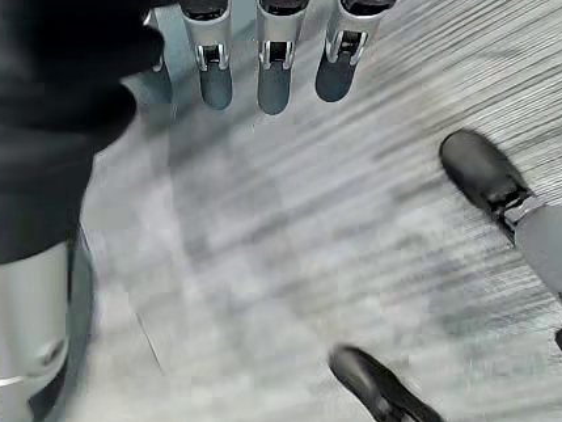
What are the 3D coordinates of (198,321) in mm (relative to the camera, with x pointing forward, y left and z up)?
(747, 152, -203)

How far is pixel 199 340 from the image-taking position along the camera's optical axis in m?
0.752

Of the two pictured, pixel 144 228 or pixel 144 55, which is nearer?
pixel 144 55

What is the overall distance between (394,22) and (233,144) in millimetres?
288

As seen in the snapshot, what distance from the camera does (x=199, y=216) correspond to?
712mm

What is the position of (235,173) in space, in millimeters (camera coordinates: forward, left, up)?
(681, 77, 63)

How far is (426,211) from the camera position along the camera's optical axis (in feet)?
2.001

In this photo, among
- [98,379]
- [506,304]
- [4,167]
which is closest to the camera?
[4,167]

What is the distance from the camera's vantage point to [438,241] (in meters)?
0.613

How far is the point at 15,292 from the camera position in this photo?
0.365ft

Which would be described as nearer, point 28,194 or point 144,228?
point 28,194

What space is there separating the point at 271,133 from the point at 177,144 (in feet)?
0.570

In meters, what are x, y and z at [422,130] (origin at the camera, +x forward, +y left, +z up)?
(0.589, -0.190, 0.110)

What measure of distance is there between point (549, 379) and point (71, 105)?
719mm

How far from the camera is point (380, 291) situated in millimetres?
649

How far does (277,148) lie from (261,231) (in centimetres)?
13.8

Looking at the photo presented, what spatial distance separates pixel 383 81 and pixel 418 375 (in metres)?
0.438

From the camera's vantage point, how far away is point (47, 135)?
5.7 cm

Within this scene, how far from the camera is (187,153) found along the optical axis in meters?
0.701

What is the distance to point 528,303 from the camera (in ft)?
1.965

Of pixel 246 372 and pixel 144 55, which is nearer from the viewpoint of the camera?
pixel 144 55

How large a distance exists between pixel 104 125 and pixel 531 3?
2.025ft

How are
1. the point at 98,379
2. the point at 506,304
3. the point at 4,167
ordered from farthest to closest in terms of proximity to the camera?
1. the point at 98,379
2. the point at 506,304
3. the point at 4,167
